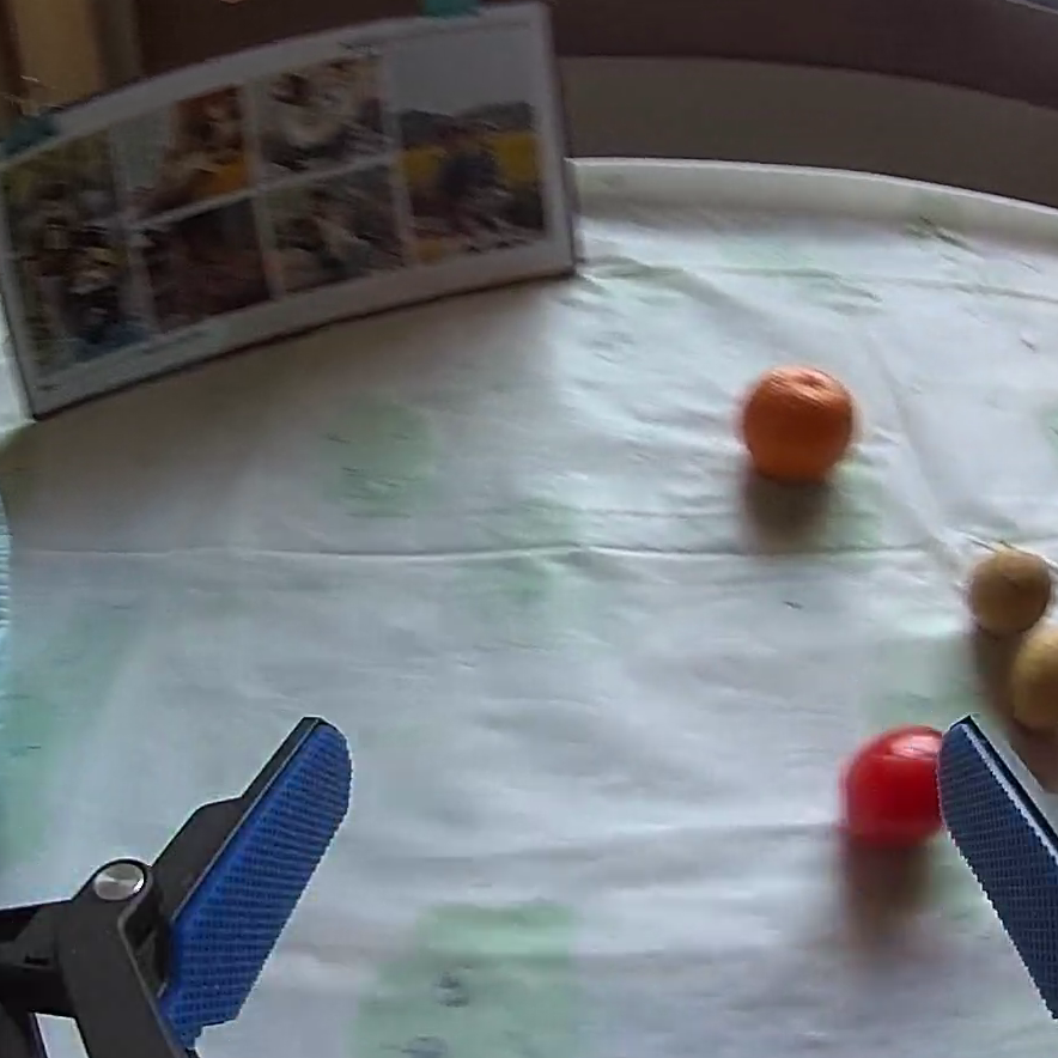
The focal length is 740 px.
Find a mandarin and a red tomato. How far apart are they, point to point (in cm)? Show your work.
Mandarin: pixel (797, 420), depth ≈ 22.6 cm
Red tomato: pixel (891, 786), depth ≈ 14.1 cm
Difference across the image ≈ 8.7 cm
Depth difference = 22.6 - 14.1 = 8.5 cm
Straight-line distance = √(difference across the image² + depth difference²) = √(8.7² + 8.5²) = 12.2 cm
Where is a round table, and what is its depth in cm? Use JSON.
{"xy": [596, 573], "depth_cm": 21.1}
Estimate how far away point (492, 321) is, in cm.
31.7
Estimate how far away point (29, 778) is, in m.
0.15
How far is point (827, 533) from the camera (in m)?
0.23
